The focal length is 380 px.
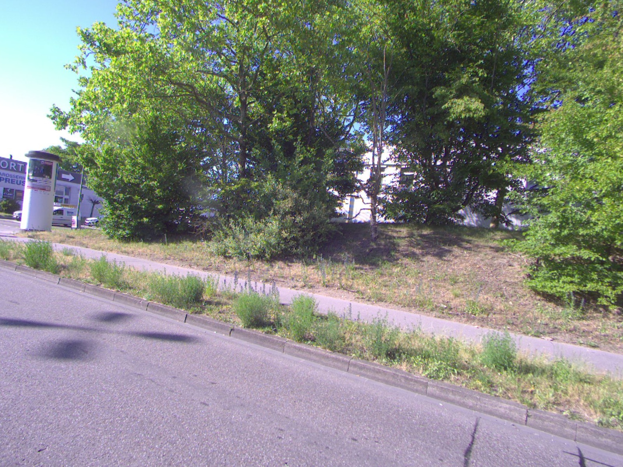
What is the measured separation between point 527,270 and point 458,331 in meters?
4.25

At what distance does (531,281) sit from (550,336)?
6.78 feet

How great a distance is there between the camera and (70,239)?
655 inches

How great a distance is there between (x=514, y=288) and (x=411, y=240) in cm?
389

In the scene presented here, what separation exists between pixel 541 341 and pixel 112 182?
15.6m

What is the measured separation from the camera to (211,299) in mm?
7619

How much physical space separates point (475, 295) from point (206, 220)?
446 inches

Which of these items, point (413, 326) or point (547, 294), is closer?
point (413, 326)

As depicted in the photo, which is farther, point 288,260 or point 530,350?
point 288,260

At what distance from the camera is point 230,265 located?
12.3 metres

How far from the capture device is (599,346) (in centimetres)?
738

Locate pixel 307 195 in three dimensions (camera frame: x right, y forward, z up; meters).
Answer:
(-0.19, 14.79, 1.42)

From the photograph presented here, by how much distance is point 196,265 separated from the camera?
40.6 ft

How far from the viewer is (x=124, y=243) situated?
15.6 metres

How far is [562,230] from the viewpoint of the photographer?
9.41 m

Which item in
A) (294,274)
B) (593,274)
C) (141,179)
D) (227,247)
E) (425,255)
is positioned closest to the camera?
(593,274)

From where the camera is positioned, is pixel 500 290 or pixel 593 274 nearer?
pixel 593 274

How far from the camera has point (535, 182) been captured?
10.8 meters

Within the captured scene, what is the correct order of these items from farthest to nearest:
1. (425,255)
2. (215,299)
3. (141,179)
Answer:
(141,179) > (425,255) > (215,299)

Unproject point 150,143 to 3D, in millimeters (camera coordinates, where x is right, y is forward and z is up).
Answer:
(-6372, 14930, 3421)

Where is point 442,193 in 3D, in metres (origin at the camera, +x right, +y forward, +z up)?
(4.72, 14.24, 1.38)

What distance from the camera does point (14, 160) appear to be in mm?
45358

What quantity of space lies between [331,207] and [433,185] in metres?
4.17
